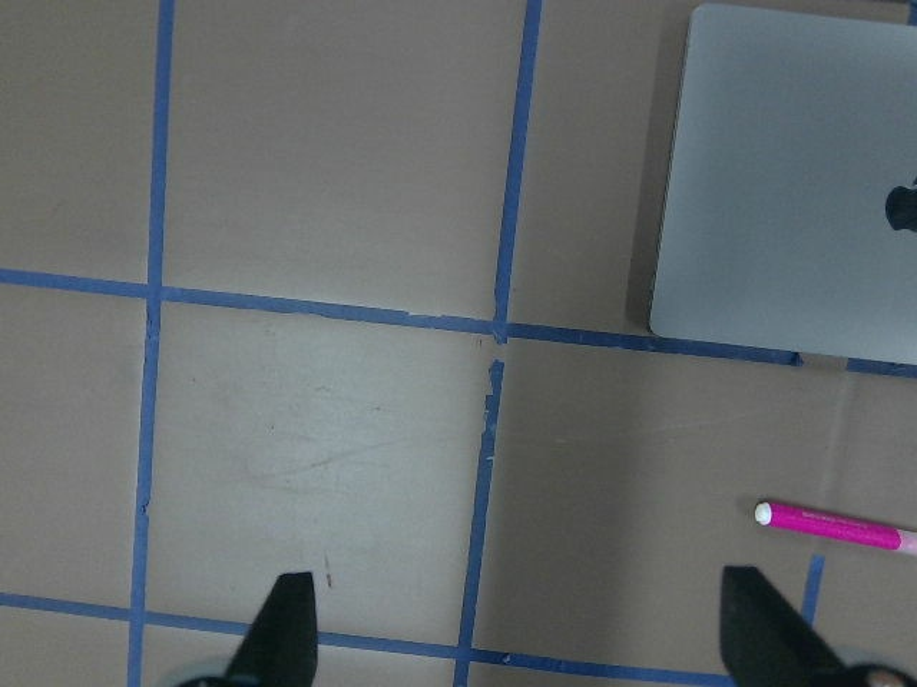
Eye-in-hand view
Q1. Right or left: which way to slide the gripper toward the pen?
A1. Right.

Q2. With 10 cm more along my pointing direction, would I still be short of the pen?
A2. Yes.

